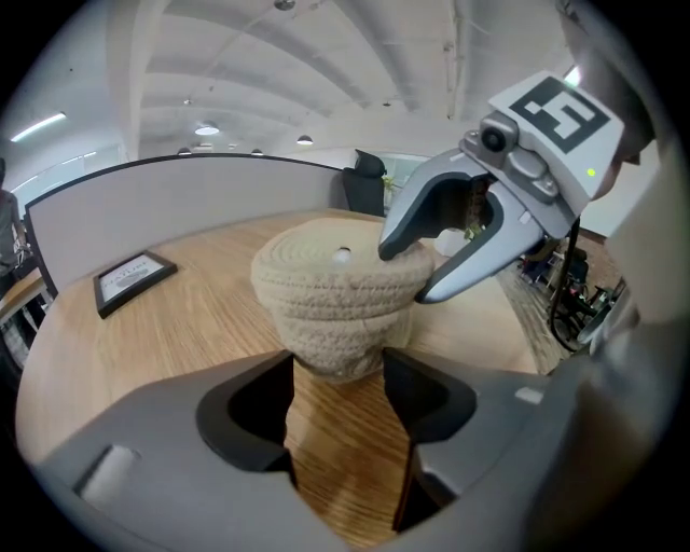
[INFO] foreground pick, the spot at pixel <410, 192> vs the spot at pixel <484, 249>: the spot at pixel <484, 249>
[INFO] the spot at pixel <390, 229> depth value: 5.0 in
[INFO] the spot at pixel <484, 249> to the spot at pixel <390, 229> dist: 2.8 in
[INFO] the spot at pixel <239, 208>/the spot at pixel <472, 222> farther from lens: the spot at pixel <239, 208>
[INFO] sensor-to-spot at pixel <445, 329> distance: 6.5 in
[INFO] lens-to-spot at pixel <284, 225> distance: 19.9 in
[INFO] distance the spot at pixel <445, 329> to the spot at pixel <410, 192>: 6.1 in
